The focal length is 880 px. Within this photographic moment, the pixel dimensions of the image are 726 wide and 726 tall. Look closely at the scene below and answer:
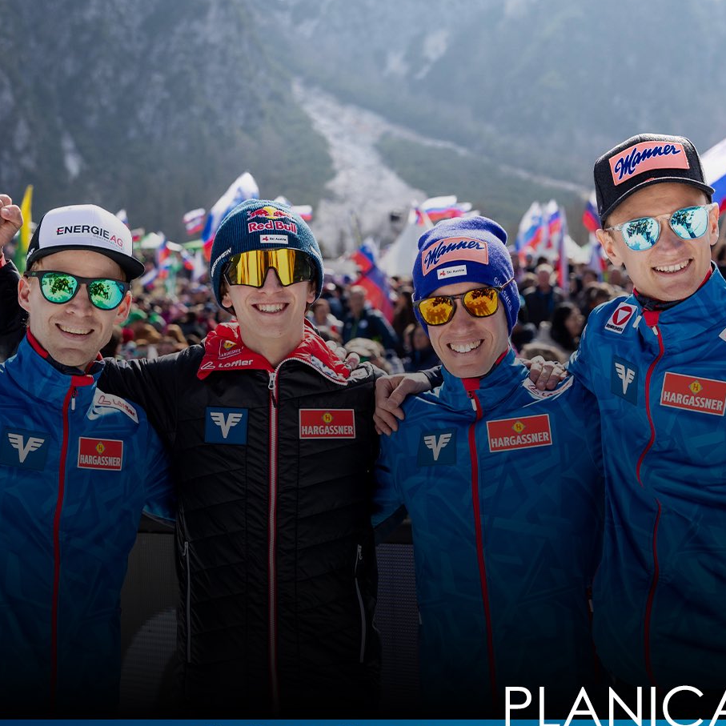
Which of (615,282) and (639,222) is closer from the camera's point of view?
(639,222)

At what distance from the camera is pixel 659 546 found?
255cm

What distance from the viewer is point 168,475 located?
9.61 ft

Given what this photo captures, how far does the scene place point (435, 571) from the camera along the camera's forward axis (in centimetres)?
276

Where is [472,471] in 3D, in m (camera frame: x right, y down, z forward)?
(0.34, 0.34, 2.75)

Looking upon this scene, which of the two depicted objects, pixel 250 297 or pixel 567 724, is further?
pixel 250 297

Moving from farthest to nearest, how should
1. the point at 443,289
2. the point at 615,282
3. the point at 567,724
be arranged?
the point at 615,282, the point at 443,289, the point at 567,724

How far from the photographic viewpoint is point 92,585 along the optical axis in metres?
2.71

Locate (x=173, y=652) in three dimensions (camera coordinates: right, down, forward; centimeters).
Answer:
(-69, 106, 322)

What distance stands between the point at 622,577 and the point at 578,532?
0.63ft

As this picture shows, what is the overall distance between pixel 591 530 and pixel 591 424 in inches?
13.1

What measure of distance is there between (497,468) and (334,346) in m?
0.76

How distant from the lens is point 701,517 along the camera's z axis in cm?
250

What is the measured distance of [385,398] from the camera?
2.85 m

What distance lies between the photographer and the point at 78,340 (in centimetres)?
277

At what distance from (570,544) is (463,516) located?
1.12 ft

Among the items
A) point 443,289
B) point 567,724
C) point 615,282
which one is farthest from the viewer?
point 615,282

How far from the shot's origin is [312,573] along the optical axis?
8.99ft

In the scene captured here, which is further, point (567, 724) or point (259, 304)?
point (259, 304)

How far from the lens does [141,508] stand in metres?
2.83

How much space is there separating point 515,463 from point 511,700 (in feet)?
2.37

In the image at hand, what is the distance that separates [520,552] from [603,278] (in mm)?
13026

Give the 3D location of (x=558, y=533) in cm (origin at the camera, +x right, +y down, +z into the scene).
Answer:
(60, 53, 273)
